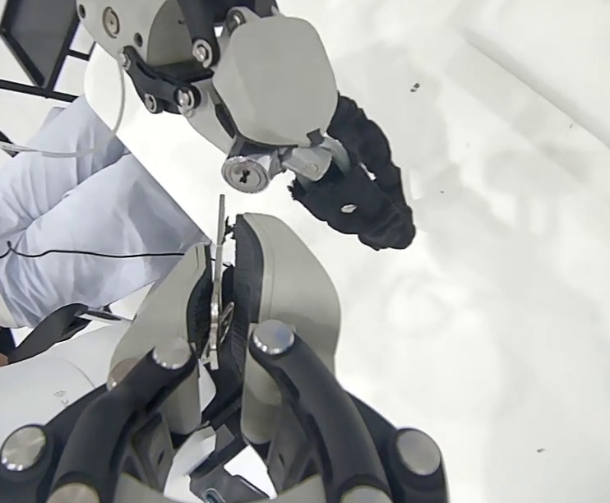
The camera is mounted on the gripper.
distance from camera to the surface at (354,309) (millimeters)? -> 459 millimeters
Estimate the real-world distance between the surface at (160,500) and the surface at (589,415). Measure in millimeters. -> 437 millimeters
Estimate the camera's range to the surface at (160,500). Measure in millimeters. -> 59 millimeters
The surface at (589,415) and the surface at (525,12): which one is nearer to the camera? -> the surface at (525,12)
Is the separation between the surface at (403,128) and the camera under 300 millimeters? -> no
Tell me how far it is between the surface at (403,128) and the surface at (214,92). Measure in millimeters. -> 296 millimeters
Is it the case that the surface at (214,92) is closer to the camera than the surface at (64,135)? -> yes
